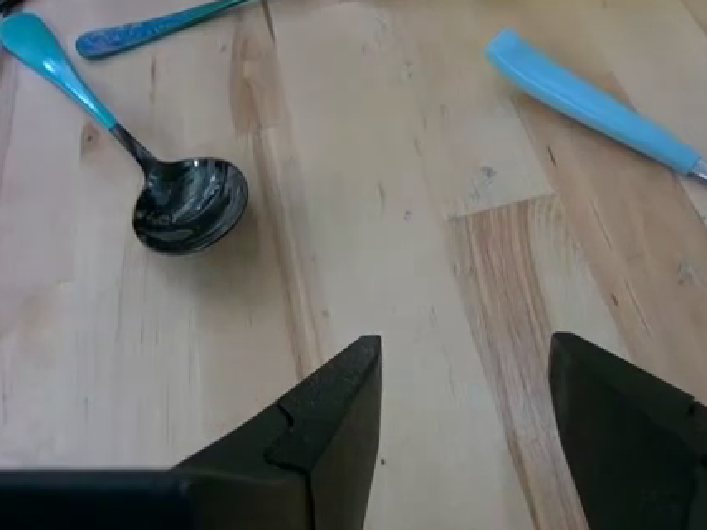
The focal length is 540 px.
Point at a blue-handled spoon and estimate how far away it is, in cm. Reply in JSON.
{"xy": [191, 204], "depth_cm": 18.3}
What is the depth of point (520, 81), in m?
0.204
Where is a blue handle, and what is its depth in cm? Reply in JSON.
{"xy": [530, 68], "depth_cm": 20.2}
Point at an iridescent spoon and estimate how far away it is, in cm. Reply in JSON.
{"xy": [103, 42], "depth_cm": 24.6}
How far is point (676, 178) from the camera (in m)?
0.190
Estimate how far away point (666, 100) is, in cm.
20.7
